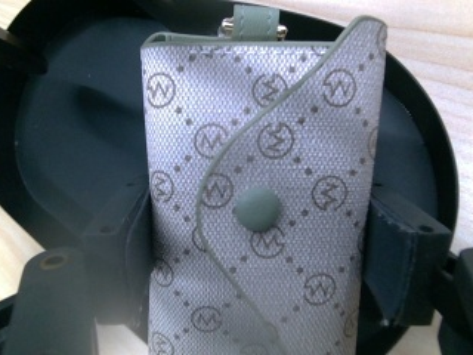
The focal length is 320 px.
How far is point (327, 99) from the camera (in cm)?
6.9
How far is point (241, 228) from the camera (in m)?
0.08
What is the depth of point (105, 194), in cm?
20.0
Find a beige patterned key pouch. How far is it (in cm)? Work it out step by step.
Pixel: (263, 105)
Opposite edges: (150, 180), (370, 180)
Size in the image = 370 - 150 = 220 px
True size ≈ 5.3 cm
Depth = focal length × true size / size in the image = 320 × 5.3 / 220 = 7.7 cm
